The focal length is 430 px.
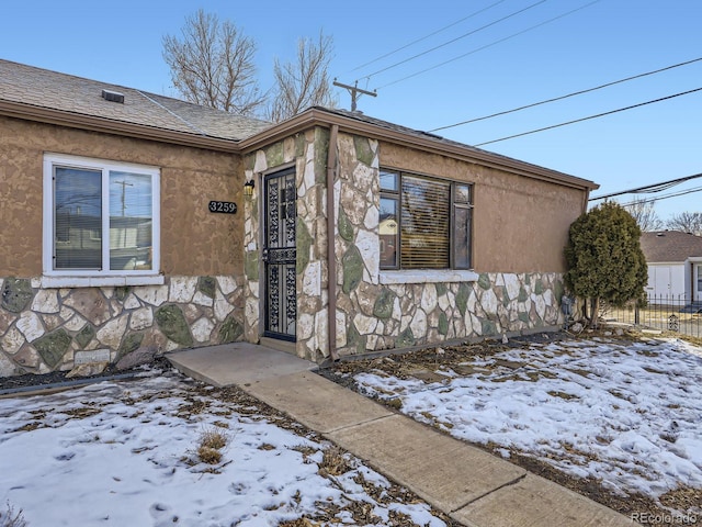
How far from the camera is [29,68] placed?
686cm

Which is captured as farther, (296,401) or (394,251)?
(394,251)

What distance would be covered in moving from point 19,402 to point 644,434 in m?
5.38

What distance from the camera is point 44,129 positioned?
469 centimetres

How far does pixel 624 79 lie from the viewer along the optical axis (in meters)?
10.7

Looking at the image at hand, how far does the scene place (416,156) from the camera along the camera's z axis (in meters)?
6.13

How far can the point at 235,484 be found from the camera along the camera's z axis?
2.47 m

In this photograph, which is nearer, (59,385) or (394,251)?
(59,385)

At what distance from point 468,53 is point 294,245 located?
11.2 metres

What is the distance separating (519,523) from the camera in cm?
225

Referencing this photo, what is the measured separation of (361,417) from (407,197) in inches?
137

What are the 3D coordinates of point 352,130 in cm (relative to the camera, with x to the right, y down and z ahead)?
(2, -163, 524)

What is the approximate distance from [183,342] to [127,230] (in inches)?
62.2

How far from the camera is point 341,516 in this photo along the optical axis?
2.24 metres

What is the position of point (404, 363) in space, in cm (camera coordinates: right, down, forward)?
(67, 126, 539)

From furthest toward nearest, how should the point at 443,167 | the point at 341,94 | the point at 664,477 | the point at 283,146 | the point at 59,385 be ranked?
the point at 341,94 → the point at 443,167 → the point at 283,146 → the point at 59,385 → the point at 664,477

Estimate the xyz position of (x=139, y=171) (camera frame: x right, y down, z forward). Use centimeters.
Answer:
(-261, -113, 531)

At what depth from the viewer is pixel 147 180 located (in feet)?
17.7

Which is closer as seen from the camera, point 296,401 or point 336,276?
point 296,401

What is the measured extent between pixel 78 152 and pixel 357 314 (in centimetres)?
372

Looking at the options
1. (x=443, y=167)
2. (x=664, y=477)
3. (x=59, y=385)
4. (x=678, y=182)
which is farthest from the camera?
(x=678, y=182)

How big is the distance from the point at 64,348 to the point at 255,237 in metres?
2.58

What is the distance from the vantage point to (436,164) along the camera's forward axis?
6.38 metres
